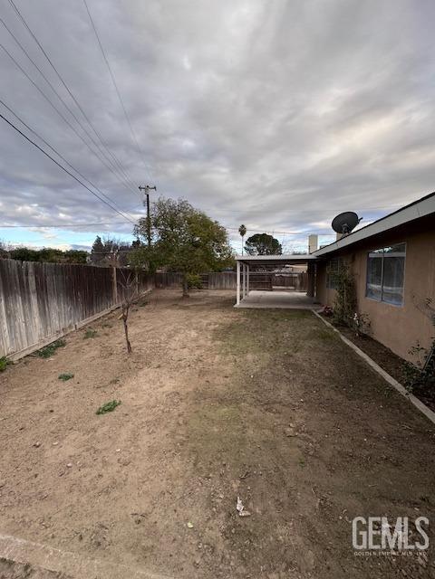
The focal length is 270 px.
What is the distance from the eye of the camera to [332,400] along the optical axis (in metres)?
3.40

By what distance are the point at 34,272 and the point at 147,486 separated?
516cm

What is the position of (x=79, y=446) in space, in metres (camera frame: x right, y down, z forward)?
(-1.30, 1.48, 2.57)

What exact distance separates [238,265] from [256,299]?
9.49ft

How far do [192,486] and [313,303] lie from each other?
1158cm

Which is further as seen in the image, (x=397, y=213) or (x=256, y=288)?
(x=256, y=288)

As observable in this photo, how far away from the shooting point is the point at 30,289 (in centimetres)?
542

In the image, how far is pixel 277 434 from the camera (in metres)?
2.70

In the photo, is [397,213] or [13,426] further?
[397,213]

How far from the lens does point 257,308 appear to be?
36.2 feet

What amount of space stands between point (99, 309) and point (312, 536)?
29.2 feet

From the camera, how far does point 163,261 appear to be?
12.9m

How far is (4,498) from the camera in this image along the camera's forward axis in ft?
6.56

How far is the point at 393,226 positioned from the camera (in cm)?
414

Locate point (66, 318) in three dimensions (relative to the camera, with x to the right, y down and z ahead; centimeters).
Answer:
(-379, 74, 688)

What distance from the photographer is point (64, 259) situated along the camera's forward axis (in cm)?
1777

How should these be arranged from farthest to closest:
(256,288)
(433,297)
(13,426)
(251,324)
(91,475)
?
1. (256,288)
2. (251,324)
3. (433,297)
4. (13,426)
5. (91,475)

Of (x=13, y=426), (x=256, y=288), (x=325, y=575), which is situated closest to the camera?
(x=325, y=575)

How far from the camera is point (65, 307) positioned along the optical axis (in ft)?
22.5

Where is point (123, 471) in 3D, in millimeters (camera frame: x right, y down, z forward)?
(-763, 1485, 2227)

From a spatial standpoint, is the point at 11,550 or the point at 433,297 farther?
the point at 433,297

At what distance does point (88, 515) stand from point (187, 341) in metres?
4.38

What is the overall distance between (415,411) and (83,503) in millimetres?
3381
